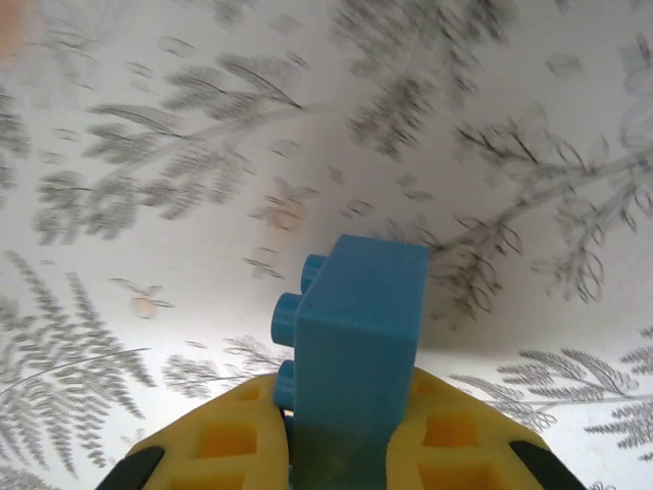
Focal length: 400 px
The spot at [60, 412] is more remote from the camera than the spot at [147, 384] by 2.3 centimetres.
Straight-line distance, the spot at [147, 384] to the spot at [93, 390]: 3.0 centimetres.
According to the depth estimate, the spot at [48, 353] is 15.7 centimetres from the camera.
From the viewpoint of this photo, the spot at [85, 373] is 15.3 centimetres away.
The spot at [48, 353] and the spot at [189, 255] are 8.9 centimetres apart.
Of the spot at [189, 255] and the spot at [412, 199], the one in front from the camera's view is the spot at [412, 199].
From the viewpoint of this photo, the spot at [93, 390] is 15.5 centimetres away.
